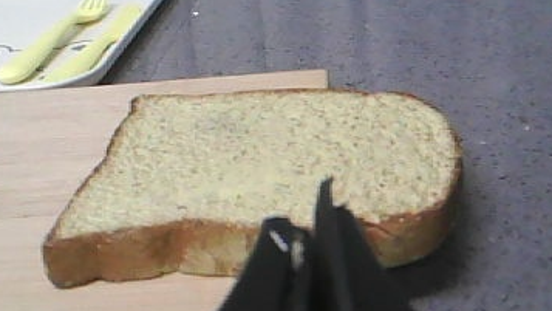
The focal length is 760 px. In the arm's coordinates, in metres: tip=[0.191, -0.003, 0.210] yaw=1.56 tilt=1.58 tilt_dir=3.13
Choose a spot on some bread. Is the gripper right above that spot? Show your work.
Bread: at (195, 167)
Going straight down, the gripper lands: below the picture
Offset right in the picture ≈ -0.049 m
Offset up in the picture ≈ 0.157 m
Picture right, in the arm's axes = (cos(yaw), sin(yaw)) = (cos(1.56), sin(1.56)) = (0.011, 1.000)
Picture up, in the arm's axes = (-sin(yaw), cos(yaw)) = (-1.000, 0.011)
Move = offset right × picture right + offset up × picture up = -0.049 × (0.011, 1.000) + 0.157 × (-1.000, 0.011) = (-0.158, -0.047) m
New position = tip + move = (0.191, -0.003) + (-0.158, -0.047) = (0.033, -0.050) m
Length of the move = √((-0.158)² + (-0.047)²) = 0.165 m
Lined up (within 0.02 m)? 0.165 ≥ 0.02, so no
